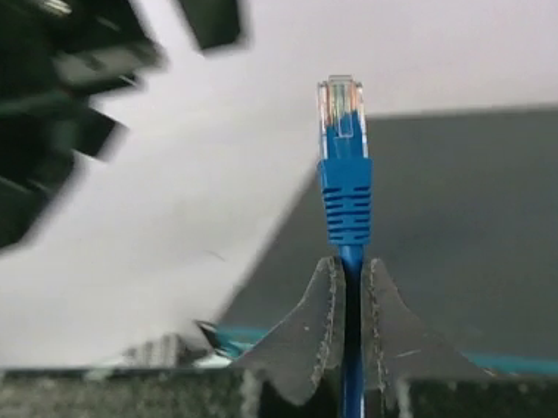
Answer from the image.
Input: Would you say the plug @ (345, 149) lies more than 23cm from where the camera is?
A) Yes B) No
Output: B
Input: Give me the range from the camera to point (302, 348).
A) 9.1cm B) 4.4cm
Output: A
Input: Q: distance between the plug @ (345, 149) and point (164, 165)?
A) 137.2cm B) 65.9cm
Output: B
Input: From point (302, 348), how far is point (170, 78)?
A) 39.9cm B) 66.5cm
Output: B
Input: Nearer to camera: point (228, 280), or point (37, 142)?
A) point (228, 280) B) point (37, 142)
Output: B
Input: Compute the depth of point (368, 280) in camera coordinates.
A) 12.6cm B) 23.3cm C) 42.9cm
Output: A
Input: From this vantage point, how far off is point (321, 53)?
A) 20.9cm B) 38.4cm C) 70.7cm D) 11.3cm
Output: C
